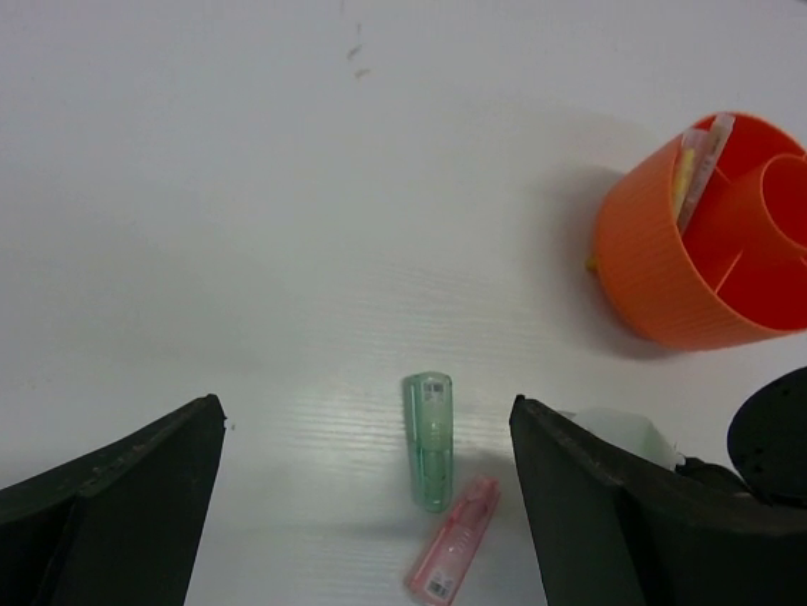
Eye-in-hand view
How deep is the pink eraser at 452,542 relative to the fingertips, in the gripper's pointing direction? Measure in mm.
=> 39 mm
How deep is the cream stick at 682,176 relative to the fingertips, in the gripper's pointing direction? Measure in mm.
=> 215 mm
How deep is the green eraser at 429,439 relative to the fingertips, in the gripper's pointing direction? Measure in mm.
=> 90 mm
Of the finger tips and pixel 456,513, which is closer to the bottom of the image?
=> pixel 456,513
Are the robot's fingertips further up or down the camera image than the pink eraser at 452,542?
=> up
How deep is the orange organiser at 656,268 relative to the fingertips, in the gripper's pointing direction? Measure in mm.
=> 174 mm
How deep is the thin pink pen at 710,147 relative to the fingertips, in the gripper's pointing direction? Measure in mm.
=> 222 mm
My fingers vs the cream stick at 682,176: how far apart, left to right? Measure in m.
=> right 0.189 m
